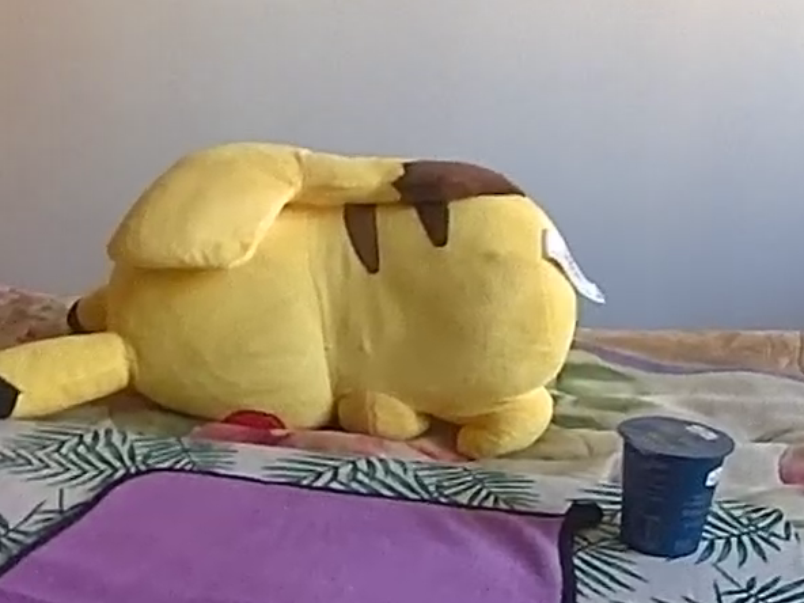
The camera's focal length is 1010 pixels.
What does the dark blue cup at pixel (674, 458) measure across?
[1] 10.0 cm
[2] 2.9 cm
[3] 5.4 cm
3
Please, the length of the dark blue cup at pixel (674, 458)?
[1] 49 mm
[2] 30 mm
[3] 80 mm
3
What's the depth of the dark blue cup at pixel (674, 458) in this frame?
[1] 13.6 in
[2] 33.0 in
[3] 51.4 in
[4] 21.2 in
4
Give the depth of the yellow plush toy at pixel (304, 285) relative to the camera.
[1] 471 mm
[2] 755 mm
2
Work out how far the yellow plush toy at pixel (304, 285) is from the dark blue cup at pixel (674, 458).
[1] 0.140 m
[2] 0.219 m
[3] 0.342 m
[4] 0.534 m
3
